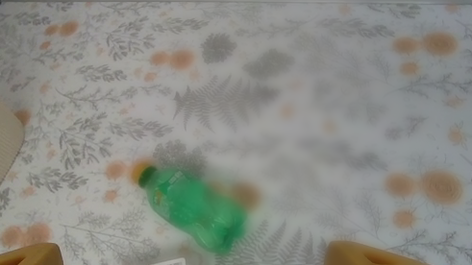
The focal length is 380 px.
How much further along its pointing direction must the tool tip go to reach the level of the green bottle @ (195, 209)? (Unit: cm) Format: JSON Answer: {"answer_cm": 26.5}
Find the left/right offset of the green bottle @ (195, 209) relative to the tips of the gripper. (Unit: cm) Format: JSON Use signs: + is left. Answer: {"left_cm": -0.4}
